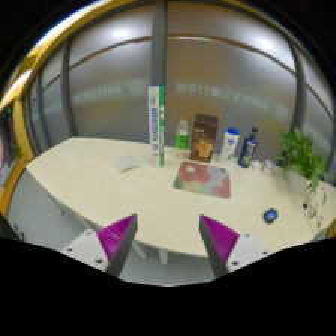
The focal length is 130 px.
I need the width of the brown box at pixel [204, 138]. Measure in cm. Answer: 11.9
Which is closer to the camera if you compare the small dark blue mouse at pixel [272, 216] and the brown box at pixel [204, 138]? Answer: small dark blue mouse
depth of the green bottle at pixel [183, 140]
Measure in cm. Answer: 64.6
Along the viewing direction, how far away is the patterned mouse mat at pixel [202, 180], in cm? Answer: 58.0
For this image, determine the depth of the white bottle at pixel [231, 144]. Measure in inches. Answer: 23.8
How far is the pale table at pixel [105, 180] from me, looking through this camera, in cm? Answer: 57.0
